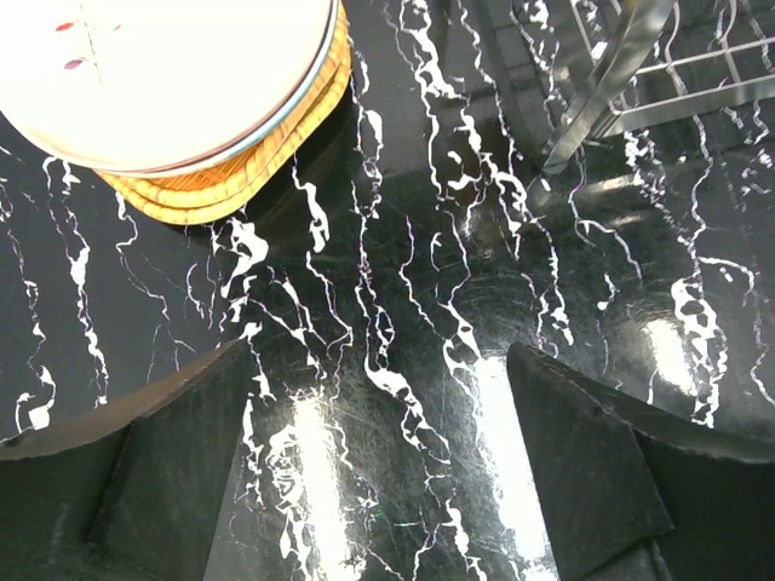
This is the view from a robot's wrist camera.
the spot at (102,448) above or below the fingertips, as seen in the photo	below
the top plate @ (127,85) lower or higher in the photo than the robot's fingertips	higher
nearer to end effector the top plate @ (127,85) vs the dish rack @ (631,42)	dish rack
